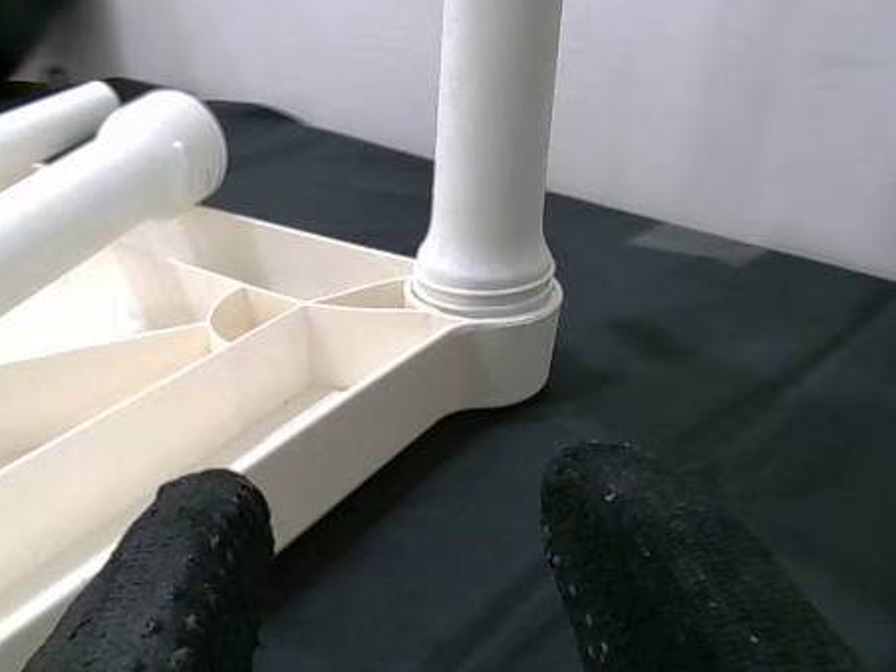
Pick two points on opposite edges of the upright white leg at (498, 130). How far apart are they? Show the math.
True span ≈ 3.9 cm
Endpoints: (436, 128), (549, 133)
Apparent span = √((549 − 436)² + (133 − 128)²) = 113 px
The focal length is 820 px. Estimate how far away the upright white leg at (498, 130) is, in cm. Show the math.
Depth = focal length × true span / apparent span = 820 × 3.9 / 113 = 28.3 cm
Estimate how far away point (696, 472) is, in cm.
27.9
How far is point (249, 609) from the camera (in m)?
0.087
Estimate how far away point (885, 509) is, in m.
0.265
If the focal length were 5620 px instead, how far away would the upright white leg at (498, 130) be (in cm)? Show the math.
Depth = focal length × true span / apparent span = 5620 × 3.9 / 113 = 194.0 cm
